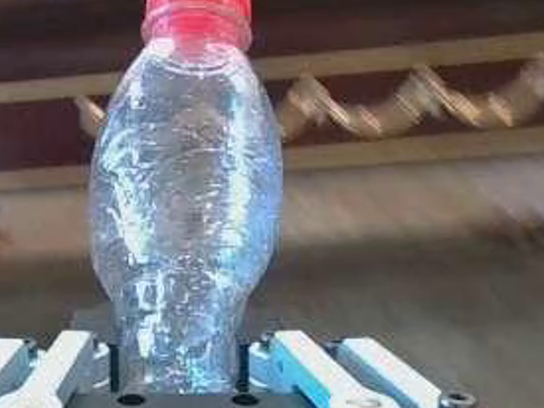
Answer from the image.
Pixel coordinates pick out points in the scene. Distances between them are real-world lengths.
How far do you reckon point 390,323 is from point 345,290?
13.5 cm
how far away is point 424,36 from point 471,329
50.1 cm
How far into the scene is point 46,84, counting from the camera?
74.4 cm
